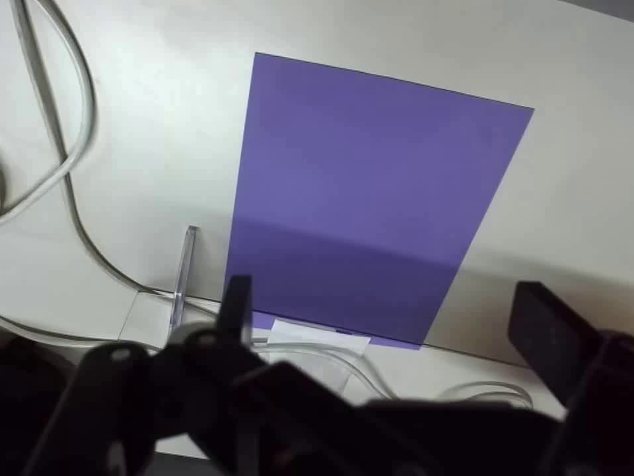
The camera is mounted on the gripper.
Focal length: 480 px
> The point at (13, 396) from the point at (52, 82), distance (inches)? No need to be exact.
16 inches
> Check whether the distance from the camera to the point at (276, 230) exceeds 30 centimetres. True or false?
True
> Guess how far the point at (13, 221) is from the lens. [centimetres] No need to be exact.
51 centimetres
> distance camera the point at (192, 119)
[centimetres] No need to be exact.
45 centimetres
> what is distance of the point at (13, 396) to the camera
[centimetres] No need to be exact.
58 centimetres
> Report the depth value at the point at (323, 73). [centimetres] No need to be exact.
43 centimetres
